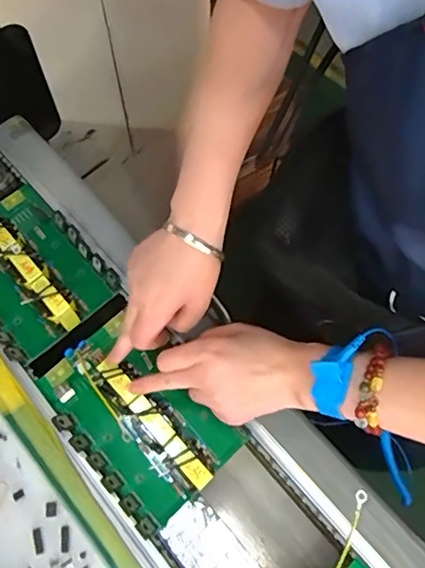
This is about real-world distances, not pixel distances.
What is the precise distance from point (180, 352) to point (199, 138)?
17.1 cm

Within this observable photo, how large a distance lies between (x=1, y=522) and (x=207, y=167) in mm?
340

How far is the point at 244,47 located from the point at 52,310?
29.3 cm

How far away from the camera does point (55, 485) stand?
47.2cm

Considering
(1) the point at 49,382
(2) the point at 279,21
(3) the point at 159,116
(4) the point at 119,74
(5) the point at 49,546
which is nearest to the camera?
(2) the point at 279,21

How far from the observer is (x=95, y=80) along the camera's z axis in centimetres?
68.2

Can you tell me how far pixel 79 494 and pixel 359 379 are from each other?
0.878ft

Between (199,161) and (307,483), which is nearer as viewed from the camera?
(199,161)

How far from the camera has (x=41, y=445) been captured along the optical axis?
488mm

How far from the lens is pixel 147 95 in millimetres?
782

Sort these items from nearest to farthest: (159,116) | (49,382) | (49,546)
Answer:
(49,546), (49,382), (159,116)

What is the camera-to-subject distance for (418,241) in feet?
1.058

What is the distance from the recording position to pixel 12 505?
457mm

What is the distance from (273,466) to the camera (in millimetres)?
501

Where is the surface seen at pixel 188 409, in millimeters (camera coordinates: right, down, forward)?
(-23, 119, 511)

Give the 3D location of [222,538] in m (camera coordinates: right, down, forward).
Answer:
(0.010, 0.261, 0.563)

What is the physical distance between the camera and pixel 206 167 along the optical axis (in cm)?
40.9

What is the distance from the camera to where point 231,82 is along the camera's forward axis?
39.7 cm

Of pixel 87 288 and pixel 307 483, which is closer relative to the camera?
pixel 307 483

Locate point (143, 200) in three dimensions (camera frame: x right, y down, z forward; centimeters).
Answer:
(-12.5, -15.3, 93.9)

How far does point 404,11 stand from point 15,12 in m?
0.433

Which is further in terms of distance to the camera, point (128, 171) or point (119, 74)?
point (128, 171)

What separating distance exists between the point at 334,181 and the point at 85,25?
366mm
